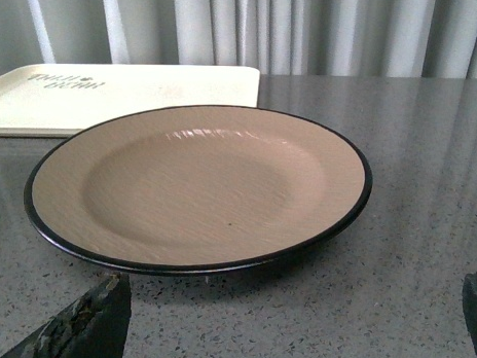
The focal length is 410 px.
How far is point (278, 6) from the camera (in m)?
0.62
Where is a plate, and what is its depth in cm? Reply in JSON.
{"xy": [188, 188], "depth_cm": 31.4}
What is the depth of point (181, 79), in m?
0.63
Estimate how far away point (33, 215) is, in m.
0.22
